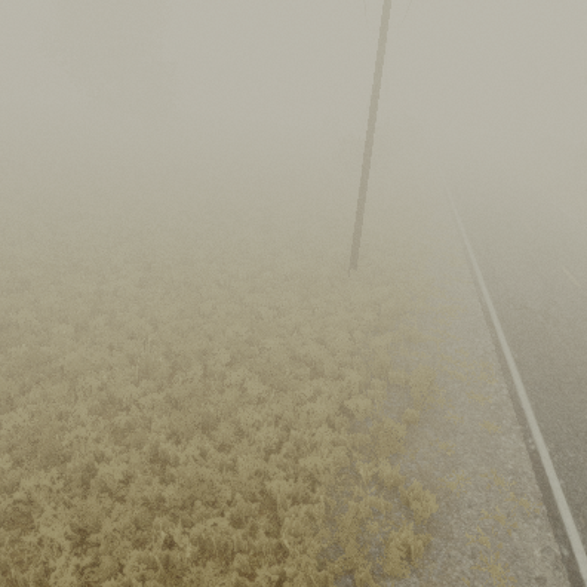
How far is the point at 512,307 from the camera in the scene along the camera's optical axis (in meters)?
15.6

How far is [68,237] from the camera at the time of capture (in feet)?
60.3

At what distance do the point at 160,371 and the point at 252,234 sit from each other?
9947mm

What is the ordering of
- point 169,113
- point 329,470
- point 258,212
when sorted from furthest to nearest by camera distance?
point 169,113 → point 258,212 → point 329,470

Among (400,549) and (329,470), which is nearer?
(400,549)

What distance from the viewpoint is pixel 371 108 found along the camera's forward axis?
15.3m

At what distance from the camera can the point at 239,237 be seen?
20.5 m

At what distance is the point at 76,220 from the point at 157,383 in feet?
40.2

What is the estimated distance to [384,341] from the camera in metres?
12.2

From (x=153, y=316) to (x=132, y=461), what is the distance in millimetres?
5740

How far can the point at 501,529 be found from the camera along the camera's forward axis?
302 inches

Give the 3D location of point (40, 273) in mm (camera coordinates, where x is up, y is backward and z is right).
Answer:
(591, -14644, -7704)

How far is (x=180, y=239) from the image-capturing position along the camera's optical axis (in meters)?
18.2

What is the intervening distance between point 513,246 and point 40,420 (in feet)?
66.5

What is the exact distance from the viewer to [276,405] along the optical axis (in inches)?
391

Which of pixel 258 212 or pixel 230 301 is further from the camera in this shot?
pixel 258 212

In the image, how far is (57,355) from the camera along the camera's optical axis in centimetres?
1120

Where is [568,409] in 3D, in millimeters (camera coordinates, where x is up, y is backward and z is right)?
(-2642, -10538, 6223)

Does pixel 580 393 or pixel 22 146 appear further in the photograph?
pixel 22 146

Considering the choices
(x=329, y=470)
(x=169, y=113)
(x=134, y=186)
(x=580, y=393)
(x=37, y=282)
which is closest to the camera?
(x=329, y=470)

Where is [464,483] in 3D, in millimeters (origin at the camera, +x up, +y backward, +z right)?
(-3502, -8536, 3142)
